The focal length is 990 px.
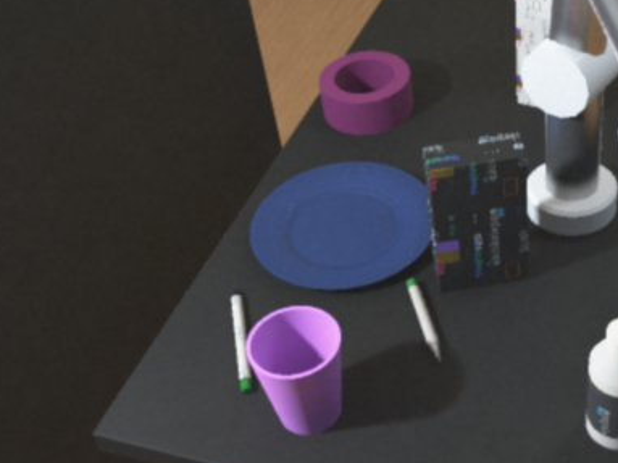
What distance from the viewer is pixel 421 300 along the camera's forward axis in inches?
39.18

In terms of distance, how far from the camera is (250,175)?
196.5cm

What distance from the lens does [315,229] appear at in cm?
110.9

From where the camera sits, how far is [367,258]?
1.062 m

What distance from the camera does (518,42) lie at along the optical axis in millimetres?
1173

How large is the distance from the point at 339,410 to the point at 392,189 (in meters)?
0.310

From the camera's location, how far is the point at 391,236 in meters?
1.082

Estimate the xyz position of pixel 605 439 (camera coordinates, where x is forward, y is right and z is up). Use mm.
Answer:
(839, 257, -181)

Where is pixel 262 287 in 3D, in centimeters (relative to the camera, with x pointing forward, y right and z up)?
(106.1, -4.9, -6.0)

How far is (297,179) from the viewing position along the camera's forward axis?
3.816ft

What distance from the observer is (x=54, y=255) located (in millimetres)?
1442

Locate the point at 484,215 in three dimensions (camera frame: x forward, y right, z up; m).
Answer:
(0.945, 0.170, 0.016)

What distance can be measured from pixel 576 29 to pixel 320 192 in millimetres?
374

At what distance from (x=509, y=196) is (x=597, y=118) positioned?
132 mm

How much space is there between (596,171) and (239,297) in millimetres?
396

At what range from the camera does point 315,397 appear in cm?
86.5
